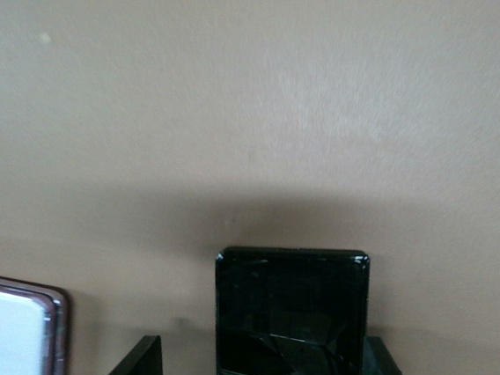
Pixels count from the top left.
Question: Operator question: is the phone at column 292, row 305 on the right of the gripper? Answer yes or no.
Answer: Yes

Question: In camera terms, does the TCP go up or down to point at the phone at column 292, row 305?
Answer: Up

